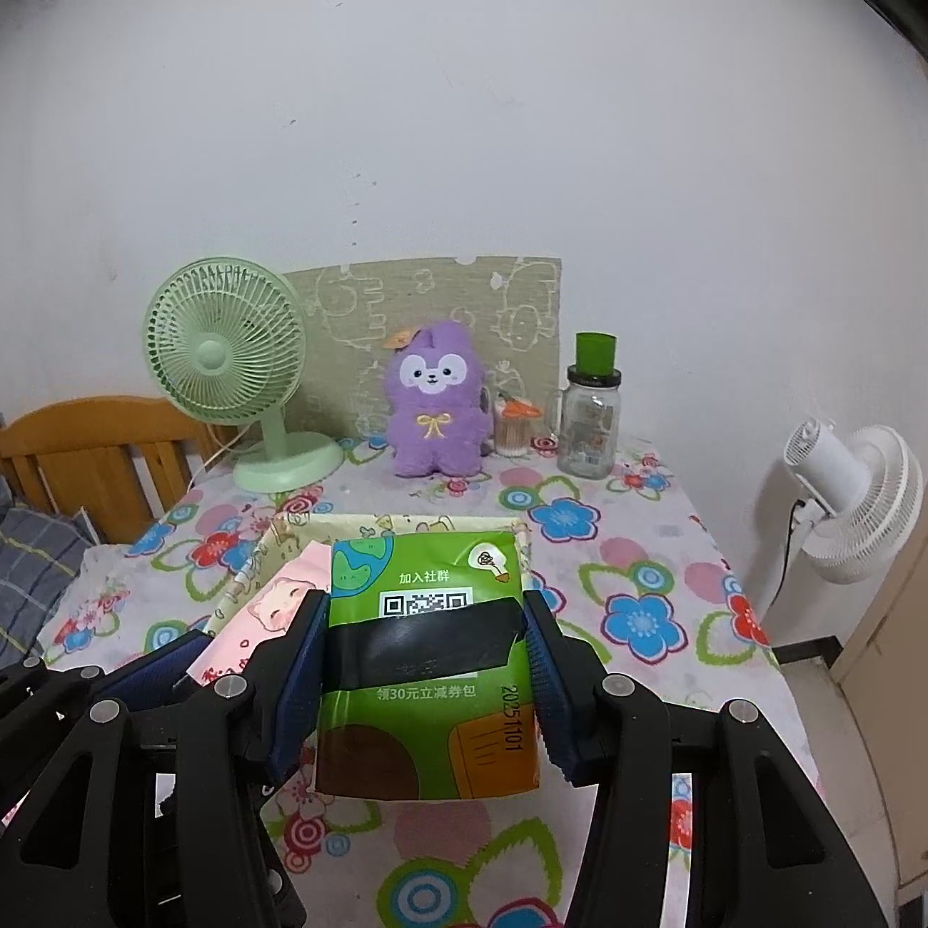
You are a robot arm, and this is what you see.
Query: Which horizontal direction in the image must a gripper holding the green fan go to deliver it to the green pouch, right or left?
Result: right
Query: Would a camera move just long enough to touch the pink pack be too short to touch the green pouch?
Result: no
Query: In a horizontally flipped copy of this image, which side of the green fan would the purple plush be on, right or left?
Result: left
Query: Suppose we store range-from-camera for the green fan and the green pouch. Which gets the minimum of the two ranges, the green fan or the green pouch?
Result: the green pouch
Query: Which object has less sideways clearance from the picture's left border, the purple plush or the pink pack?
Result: the pink pack
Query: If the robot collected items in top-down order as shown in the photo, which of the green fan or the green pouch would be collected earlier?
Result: the green fan
